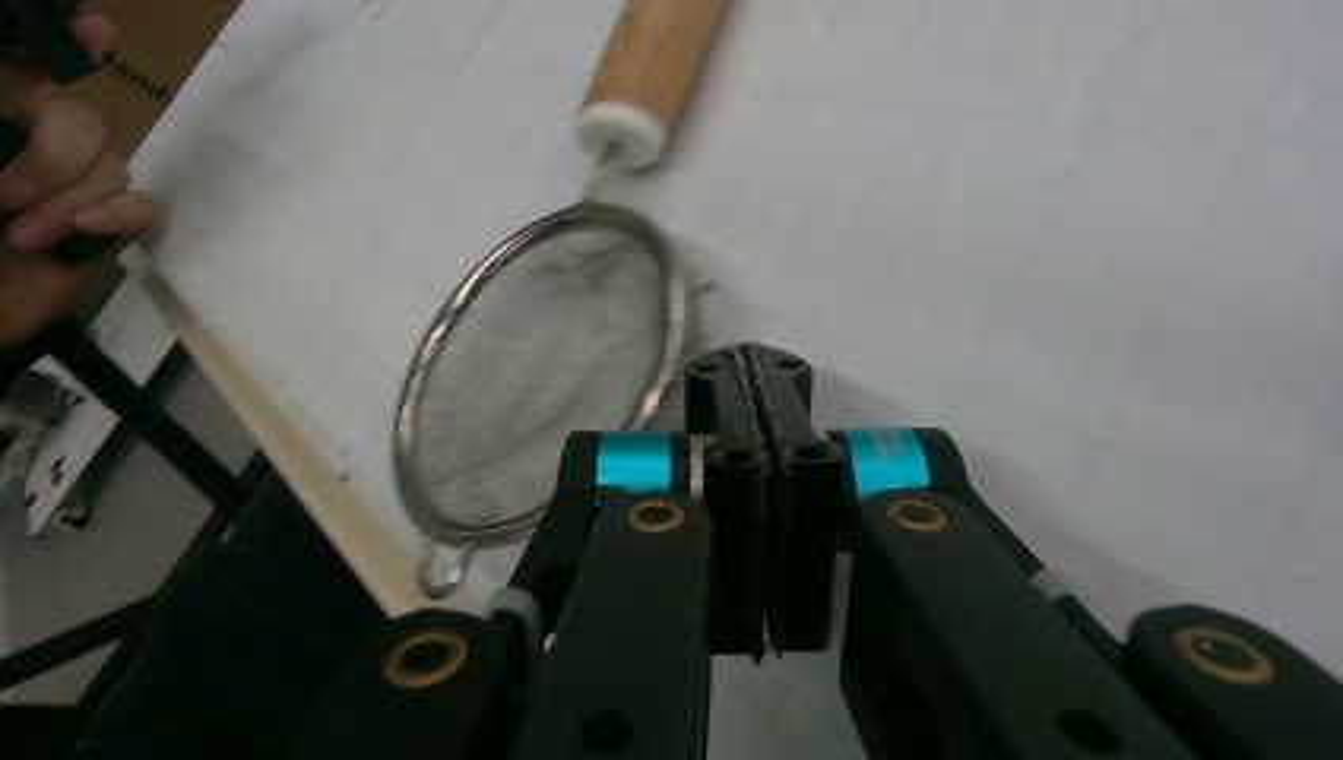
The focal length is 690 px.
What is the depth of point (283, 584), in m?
0.29
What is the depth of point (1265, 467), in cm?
7.7
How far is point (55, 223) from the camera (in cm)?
28.4
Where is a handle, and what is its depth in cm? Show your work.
Pixel: (660, 39)
Opposite edges: (603, 55), (688, 90)
Span in pixels = sqrt((688 - 603)^2 + (90 - 55)^2) = 92 px
True span: about 2.0 cm
Depth = focal length * true span / span in pixels = 690 * 2.0 / 92 = 15.0 cm
